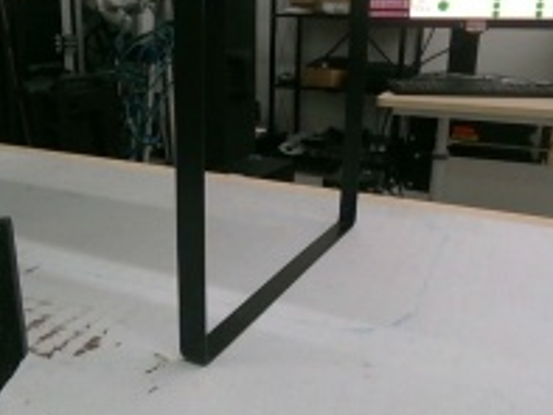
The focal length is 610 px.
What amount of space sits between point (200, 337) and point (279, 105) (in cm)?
333.5

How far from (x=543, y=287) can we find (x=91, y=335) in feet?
0.756

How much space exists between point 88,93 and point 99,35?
14.28 inches

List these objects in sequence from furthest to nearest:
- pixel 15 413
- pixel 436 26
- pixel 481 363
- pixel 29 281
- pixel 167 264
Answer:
pixel 436 26
pixel 167 264
pixel 29 281
pixel 481 363
pixel 15 413

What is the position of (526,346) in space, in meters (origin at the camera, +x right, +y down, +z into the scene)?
(0.107, 0.060, 0.267)

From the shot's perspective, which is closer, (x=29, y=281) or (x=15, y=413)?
(x=15, y=413)

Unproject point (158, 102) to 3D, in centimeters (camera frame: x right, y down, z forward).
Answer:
(-48.3, -42.9, 246.8)

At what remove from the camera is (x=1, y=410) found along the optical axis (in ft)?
0.696

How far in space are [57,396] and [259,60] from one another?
3.293 metres

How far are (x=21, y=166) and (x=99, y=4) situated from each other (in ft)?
6.412

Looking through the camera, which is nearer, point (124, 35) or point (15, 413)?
point (15, 413)

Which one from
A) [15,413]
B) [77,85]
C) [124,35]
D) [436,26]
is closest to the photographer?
[15,413]

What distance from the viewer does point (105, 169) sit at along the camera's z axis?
0.540m

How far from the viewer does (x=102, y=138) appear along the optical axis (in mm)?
2227

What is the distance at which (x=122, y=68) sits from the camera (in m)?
2.377

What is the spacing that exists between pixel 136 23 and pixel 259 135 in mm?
985

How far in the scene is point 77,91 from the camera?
80.29 inches

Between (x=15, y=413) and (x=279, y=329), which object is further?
(x=279, y=329)

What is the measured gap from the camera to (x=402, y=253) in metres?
0.368

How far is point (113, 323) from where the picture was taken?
10.80 inches

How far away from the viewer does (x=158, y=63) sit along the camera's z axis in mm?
2412

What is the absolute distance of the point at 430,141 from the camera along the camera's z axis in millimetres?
2839

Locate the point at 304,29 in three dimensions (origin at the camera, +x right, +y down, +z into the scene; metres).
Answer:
(0.151, -0.993, 3.396)
